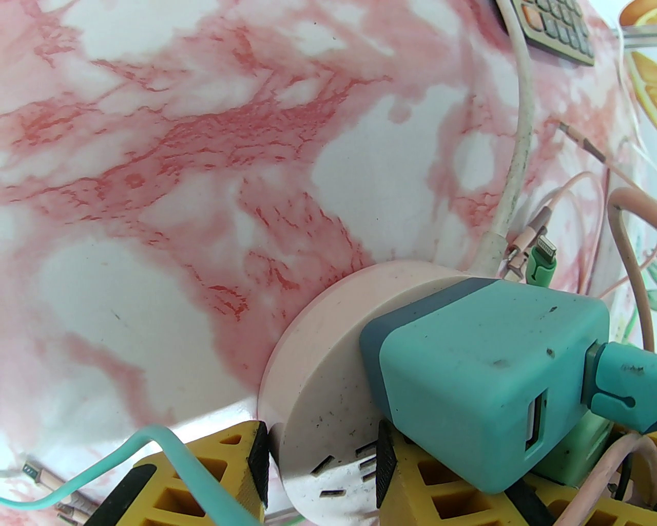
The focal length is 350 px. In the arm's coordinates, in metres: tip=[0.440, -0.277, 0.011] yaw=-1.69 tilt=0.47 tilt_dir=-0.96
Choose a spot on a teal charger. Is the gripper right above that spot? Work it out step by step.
Teal charger: at (475, 370)
Spot straight below the gripper: (300, 424)
Error right in the picture ≈ 0.012 m
Error up in the picture ≈ 0.037 m
Picture right, in the arm's axes = (cos(yaw), sin(yaw)) = (cos(-1.69), sin(-1.69)) = (-0.119, -0.993)
Picture up, in the arm's axes = (-sin(yaw), cos(yaw)) = (0.993, -0.119)
Move = error right · picture right + error up · picture up = 0.012 · (-0.119, -0.993) + 0.037 · (0.993, -0.119) = (0.035, -0.016) m
Target = tip + move = (0.440, -0.277) + (0.035, -0.016) = (0.475, -0.293) m
Distance to move = √(0.035² + (-0.016)²) = 0.038 m
Lined up (within 0.02 m)? 0.038 ≥ 0.02, so no
